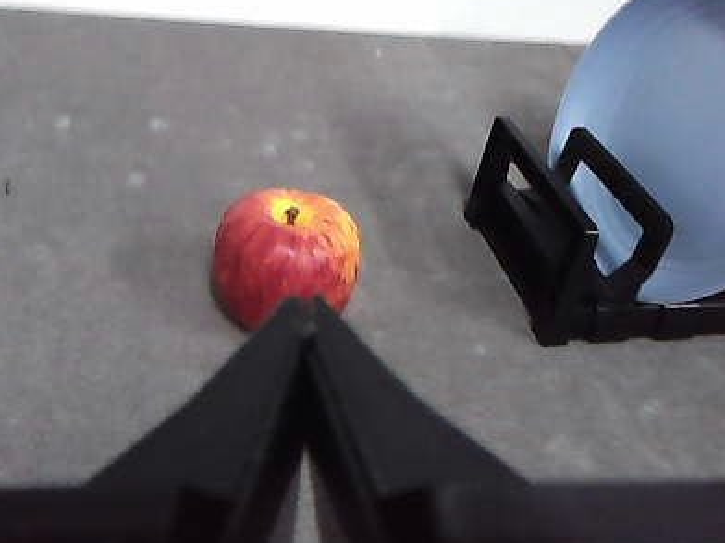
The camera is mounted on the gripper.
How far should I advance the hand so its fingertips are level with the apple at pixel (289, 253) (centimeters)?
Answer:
25.2
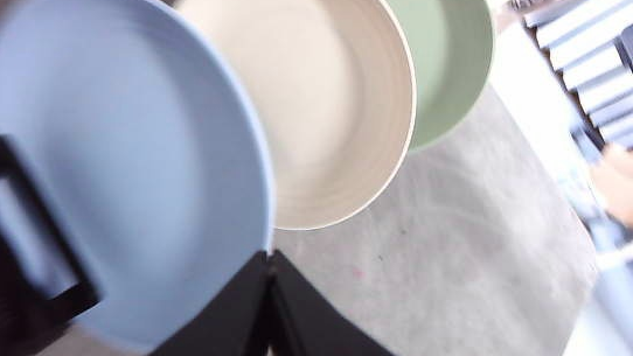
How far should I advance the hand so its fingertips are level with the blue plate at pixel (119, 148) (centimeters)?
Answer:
17.6
